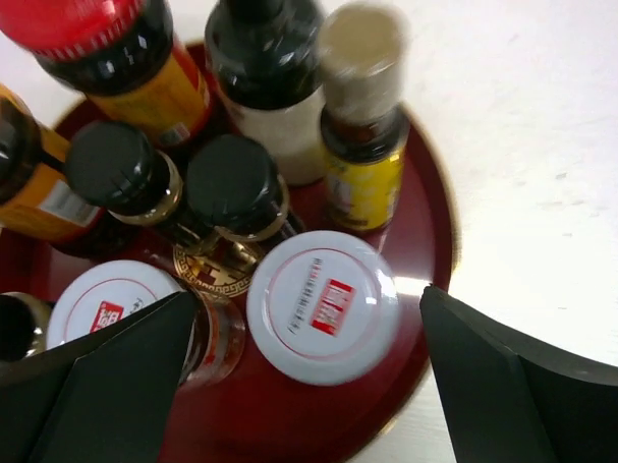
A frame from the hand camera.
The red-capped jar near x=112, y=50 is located 5.3 inches from the end effector's fingertips.
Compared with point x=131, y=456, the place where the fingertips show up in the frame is higher.
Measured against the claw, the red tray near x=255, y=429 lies left.
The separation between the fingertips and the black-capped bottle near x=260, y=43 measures 4.3 inches.
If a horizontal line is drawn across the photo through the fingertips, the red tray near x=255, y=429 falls below it.
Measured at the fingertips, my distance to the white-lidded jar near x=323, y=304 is 0.4 inches.
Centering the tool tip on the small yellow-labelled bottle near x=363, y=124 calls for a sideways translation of 0.8 inches to the right.
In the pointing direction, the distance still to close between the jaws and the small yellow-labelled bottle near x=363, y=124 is 1.8 inches.
